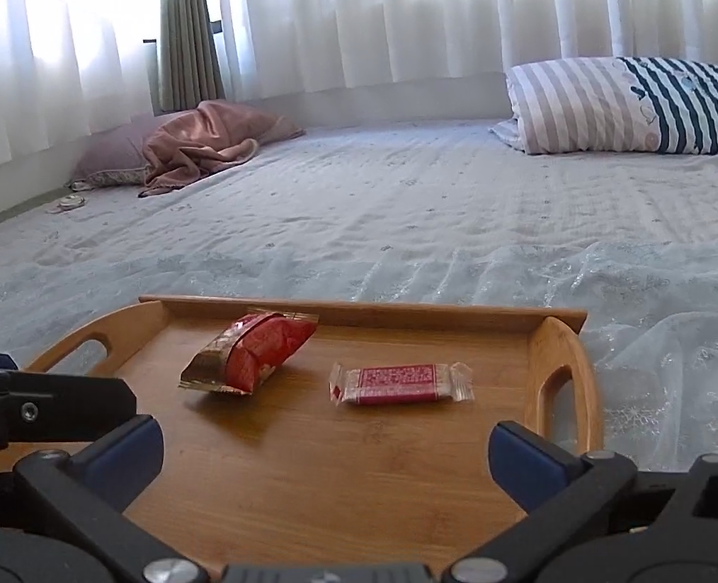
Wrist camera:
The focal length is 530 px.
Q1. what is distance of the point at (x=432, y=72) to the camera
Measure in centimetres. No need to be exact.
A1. 156 cm.

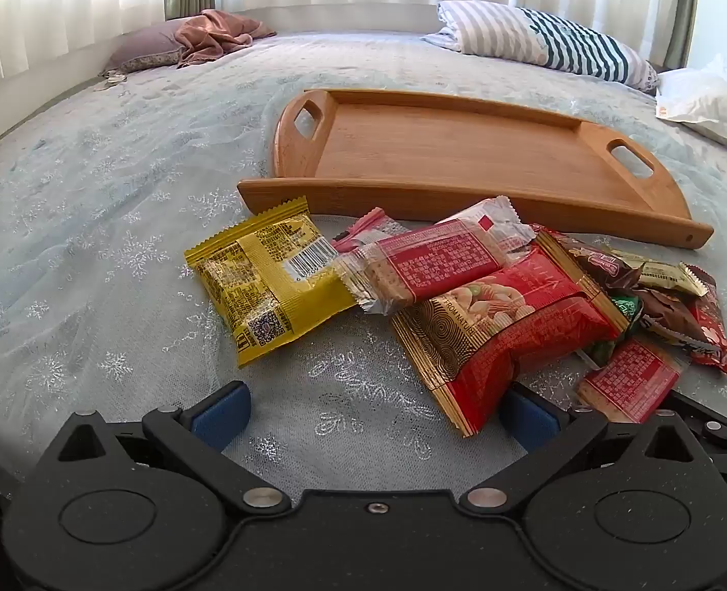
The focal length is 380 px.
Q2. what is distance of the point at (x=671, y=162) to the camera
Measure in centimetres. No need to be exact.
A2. 37 cm.

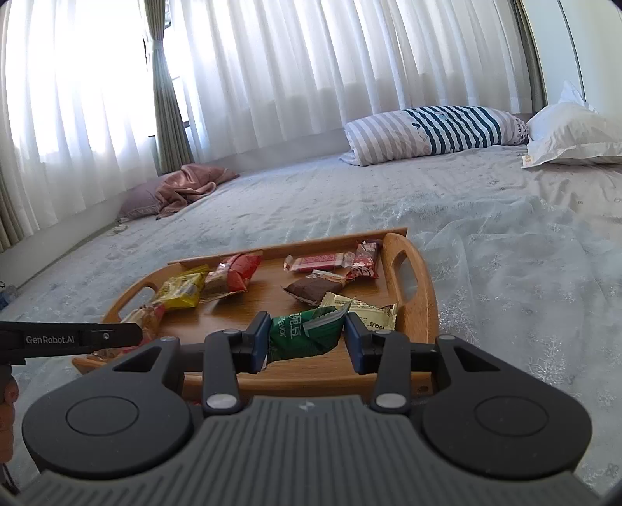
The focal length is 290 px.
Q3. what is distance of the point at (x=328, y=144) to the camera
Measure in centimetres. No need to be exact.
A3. 163 cm.

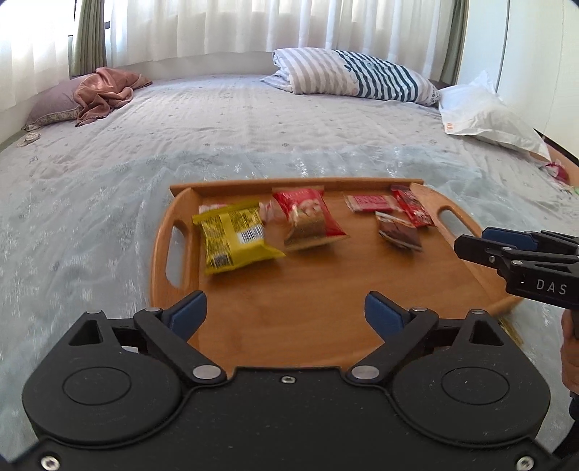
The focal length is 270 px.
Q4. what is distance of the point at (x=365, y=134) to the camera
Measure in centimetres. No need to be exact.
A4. 64 cm.

